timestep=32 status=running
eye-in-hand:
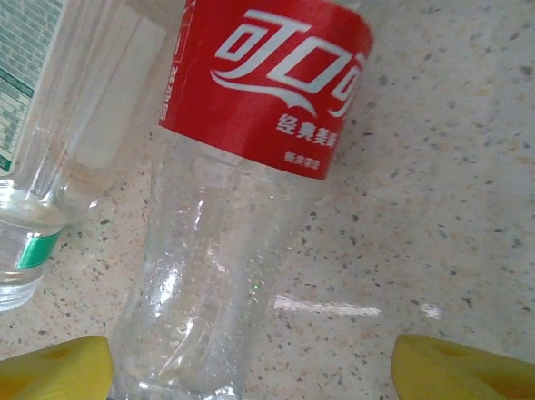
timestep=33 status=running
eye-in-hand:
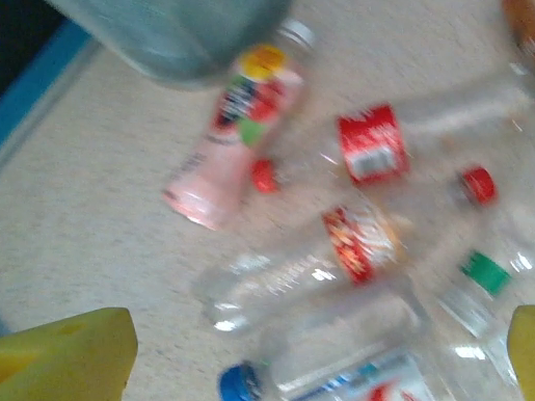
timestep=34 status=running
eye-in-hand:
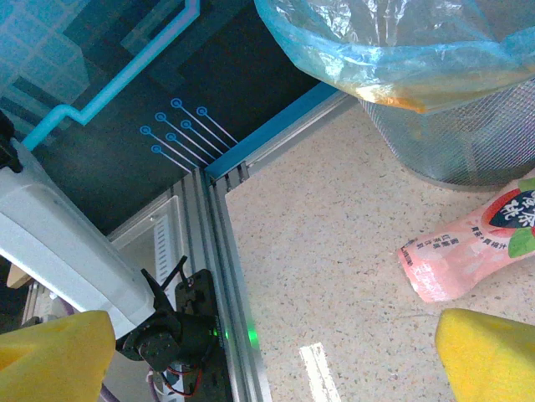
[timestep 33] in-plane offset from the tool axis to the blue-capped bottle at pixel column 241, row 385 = left by 2.2 in and down by 7.6 in
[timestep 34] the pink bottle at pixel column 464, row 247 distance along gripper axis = 6.2 in
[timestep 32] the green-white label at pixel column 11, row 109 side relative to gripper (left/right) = left
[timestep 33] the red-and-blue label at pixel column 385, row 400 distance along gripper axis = 3.8 in
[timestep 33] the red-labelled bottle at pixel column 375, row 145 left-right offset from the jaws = right by 1.8 in
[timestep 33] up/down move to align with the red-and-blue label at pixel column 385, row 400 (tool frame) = down by 6.5 in
